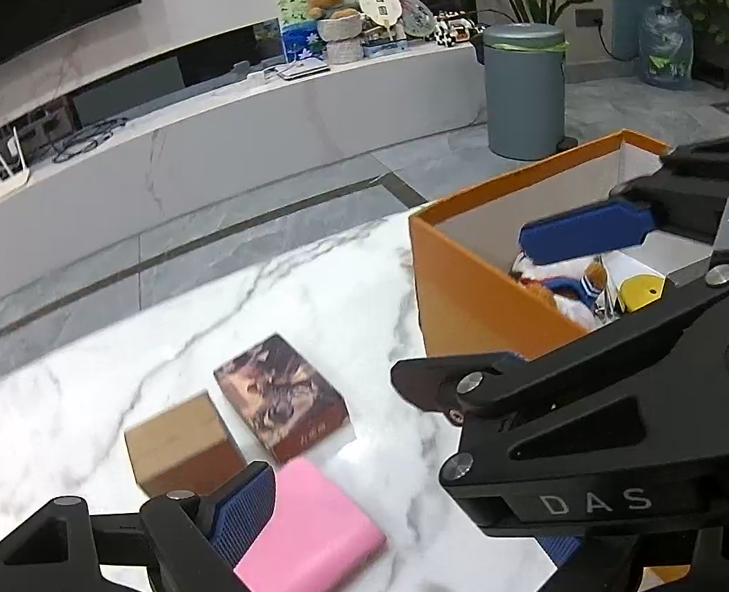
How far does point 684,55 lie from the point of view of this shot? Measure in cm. ~190.1 centimeters
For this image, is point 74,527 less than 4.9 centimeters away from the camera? no
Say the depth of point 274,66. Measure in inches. ~64.6 inches
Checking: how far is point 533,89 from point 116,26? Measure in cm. ~130.7 centimeters
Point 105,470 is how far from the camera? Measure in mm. ~320 millimeters
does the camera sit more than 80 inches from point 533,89 no
